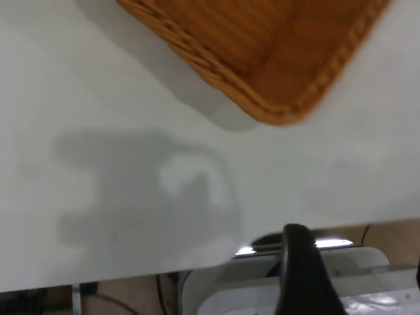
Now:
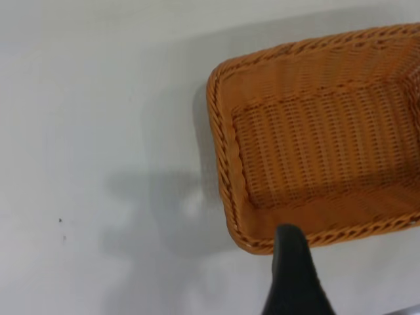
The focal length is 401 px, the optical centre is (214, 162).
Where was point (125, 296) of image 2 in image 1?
[64, 132]
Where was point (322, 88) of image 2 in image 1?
out of view
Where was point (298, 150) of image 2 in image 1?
out of view
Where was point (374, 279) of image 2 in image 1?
[379, 176]
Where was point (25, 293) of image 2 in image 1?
out of view
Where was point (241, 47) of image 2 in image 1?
out of view
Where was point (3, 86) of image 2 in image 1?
out of view
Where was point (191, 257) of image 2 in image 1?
[161, 101]
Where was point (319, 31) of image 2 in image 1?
out of view
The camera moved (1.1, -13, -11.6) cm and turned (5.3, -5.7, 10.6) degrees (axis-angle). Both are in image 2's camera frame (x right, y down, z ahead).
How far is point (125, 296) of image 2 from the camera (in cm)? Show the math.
Same point in image 1: (64, 132)
Lens distortion: small
With the camera's turn undone = (64, 132) rotated by (-5.3, 5.7, -10.6) degrees = (108, 193)
Shift in y = 193 − 296 = -103 px
Pixels from centre = 193 − 162 = 31 px
Depth = (focal length × move down − pixels from centre × move ahead) ÷ shift = (401 × (-13) − 31 × (-11.6)) ÷ (-103) = (-5213 − (-359.6)) ÷ (-103) = -4853.4 ÷ (-103) = 47.1 cm
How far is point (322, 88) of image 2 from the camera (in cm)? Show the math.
Same point in image 1: out of view, so can't triangulate
Depth by eye ≈ 50.0 cm
